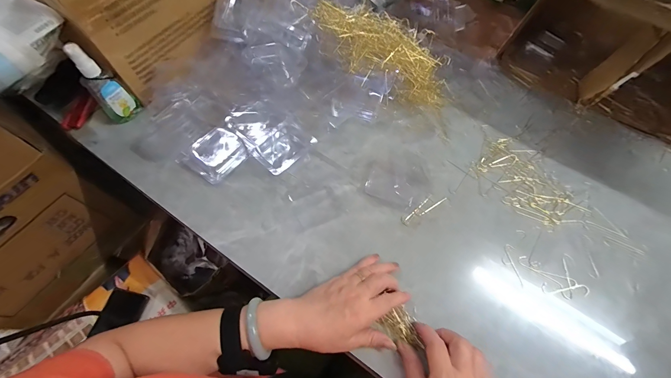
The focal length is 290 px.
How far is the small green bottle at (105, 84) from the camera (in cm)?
44.9
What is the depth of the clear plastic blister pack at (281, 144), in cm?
47.8
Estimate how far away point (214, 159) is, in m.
0.45
